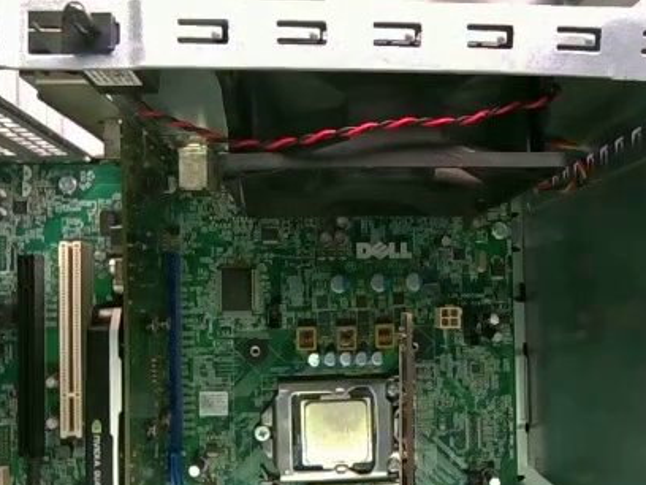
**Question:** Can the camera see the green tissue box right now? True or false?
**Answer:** False

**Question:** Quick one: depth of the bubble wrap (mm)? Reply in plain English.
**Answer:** I can't spot any bubble wrap.

**Question:** What's the distance to the processor from the camera position (mm)? Reply in plain English.
**Answer:** About 287 mm from the camera.

**Question:** Now find how far the point at (11,46) is from the point at (368,362). (in mm) Reply in plain English.
**Answer:** roughly 201 mm

